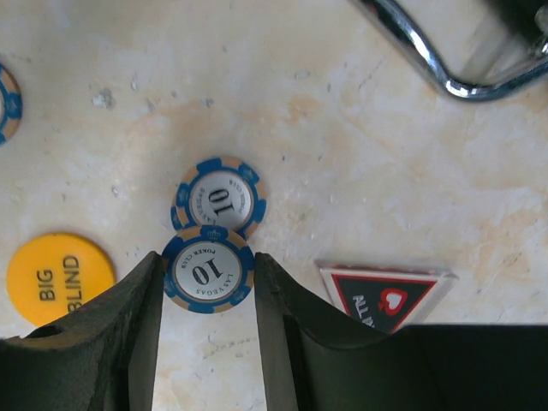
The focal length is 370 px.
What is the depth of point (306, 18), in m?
0.154
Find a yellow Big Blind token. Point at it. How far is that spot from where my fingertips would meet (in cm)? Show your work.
Where the fingertips would meet: at (213, 259), depth ≈ 14.9 cm
Yellow Big Blind token: at (60, 276), depth ≈ 16.8 cm
Forward = object depth - fingertip depth = 16.8 - 14.9 = 1.9 cm
Right of the fingertips ≈ -7.0 cm
Down from the fingertips ≈ 1.1 cm
Total distance = √(forward² + right² + down²) = √(1.9² + (-7.0)² + 1.1²) = 7.3 cm
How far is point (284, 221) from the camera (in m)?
0.173
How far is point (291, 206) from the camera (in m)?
0.172
